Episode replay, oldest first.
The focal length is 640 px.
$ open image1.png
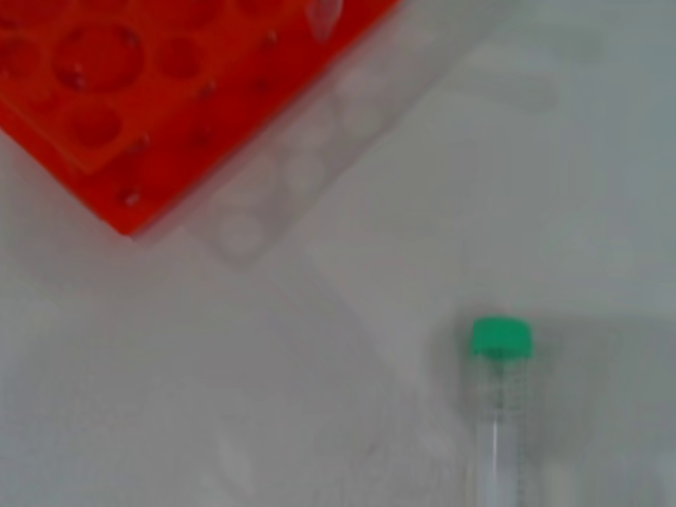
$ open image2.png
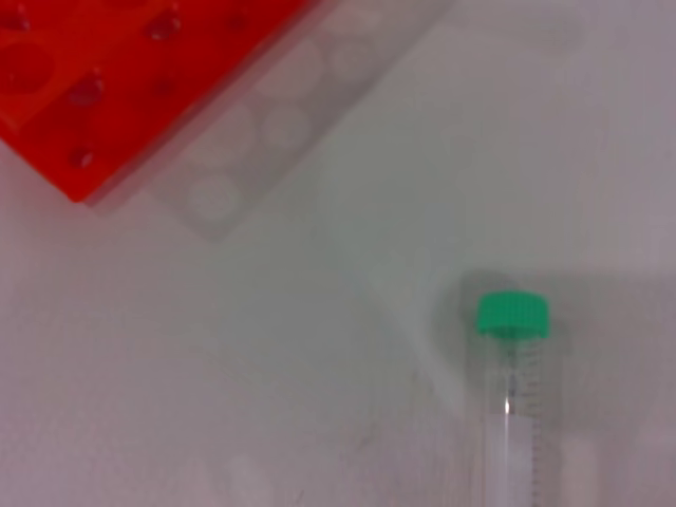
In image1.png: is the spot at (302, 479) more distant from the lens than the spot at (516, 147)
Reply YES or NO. NO
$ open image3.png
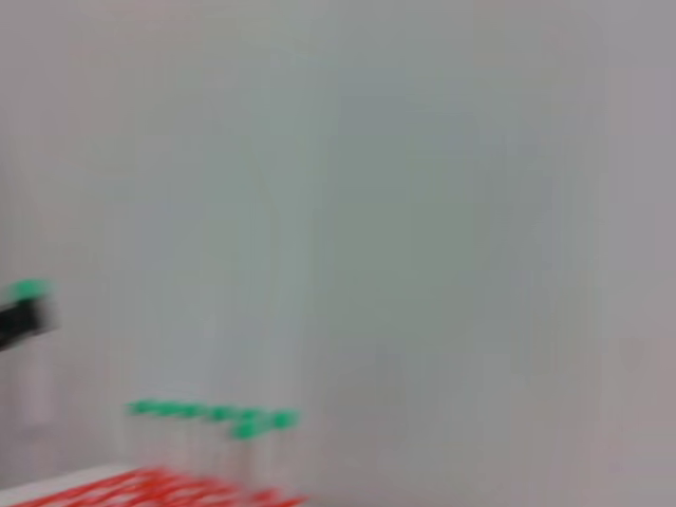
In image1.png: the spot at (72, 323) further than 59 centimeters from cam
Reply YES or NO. NO
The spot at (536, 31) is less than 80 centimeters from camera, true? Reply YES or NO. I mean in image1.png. YES
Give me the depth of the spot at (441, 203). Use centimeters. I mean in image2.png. 24.1 centimeters.
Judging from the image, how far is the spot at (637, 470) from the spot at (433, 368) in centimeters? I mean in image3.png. Straight line: 18.2 centimeters.
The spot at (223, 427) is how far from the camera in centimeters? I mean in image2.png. 20.7 centimeters.
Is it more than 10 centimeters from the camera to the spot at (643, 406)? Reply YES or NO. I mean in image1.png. YES
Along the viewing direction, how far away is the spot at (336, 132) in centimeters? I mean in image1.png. The camera is 29.1 centimeters from the spot at (336, 132).
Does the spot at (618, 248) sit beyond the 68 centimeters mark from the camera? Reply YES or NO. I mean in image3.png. NO
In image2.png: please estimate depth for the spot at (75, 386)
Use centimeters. The spot at (75, 386) sits about 20.7 centimeters away.
